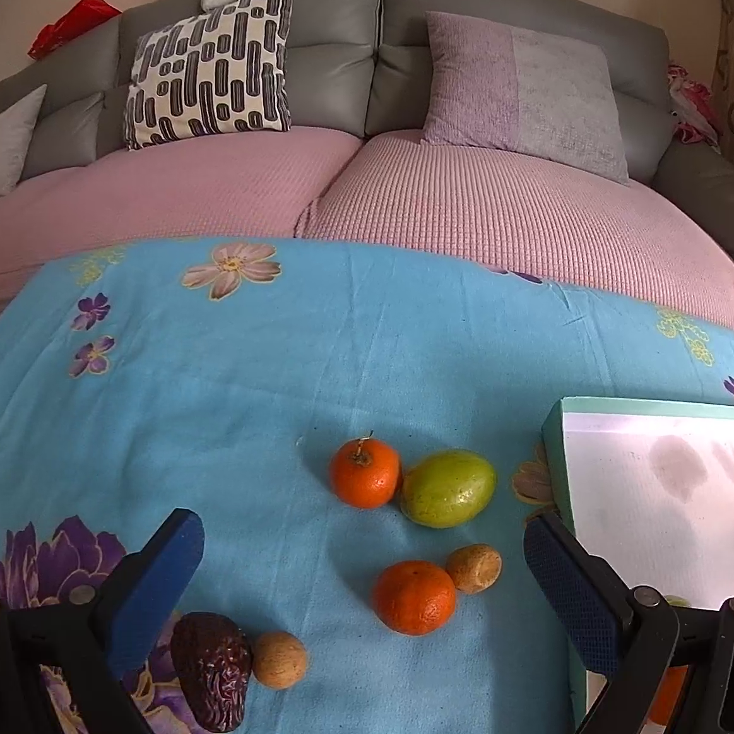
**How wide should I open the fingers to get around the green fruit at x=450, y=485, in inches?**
The green fruit at x=450, y=485: about 1.8 in.

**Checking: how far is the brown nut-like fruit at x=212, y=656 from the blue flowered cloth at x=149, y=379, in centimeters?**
About 18.2 cm apart.

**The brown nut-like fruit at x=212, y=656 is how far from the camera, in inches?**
4.6 in from the camera.

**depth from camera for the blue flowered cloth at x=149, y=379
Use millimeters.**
233 mm, roughly.

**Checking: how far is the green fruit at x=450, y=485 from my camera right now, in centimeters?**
Looks like 16.6 cm.

